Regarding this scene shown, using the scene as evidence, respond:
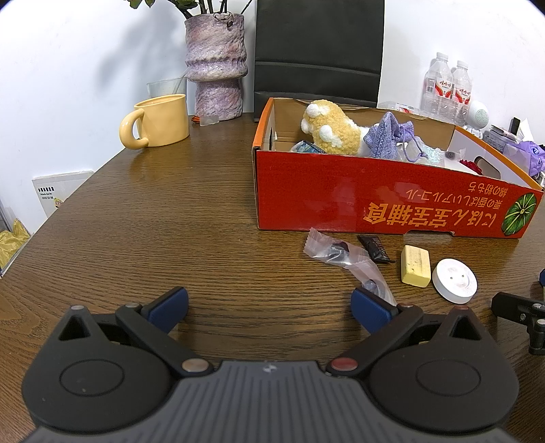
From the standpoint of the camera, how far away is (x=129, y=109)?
575 millimetres

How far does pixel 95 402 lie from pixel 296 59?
1.729 feet

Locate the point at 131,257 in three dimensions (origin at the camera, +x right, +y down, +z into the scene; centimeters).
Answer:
(-11.3, 2.3, 18.4)

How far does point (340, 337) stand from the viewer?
13.5 cm

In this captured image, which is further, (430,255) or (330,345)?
(430,255)

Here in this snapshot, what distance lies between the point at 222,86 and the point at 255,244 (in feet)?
1.340

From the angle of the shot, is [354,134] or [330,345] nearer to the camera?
[330,345]

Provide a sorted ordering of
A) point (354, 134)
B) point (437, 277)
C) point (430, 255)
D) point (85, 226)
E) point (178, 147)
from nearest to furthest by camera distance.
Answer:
point (437, 277) < point (430, 255) < point (85, 226) < point (354, 134) < point (178, 147)

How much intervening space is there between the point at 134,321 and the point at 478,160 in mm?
441

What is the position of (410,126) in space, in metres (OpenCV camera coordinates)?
(0.151, -0.111, 0.231)

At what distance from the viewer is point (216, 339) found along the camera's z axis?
5.25 inches

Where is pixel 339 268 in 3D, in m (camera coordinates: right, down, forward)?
(0.049, 0.028, 0.178)

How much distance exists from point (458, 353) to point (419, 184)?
151 millimetres

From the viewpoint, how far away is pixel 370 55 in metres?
0.386

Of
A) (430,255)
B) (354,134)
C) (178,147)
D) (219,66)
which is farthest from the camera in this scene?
(219,66)

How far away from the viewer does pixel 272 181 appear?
0.179 m

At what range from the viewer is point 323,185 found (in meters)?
0.178

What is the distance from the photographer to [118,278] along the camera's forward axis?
16.6 centimetres

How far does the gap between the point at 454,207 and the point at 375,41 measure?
15.53 inches

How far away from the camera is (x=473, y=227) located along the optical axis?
0.194 metres

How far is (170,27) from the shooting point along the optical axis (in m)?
0.444

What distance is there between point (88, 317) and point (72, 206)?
263 millimetres
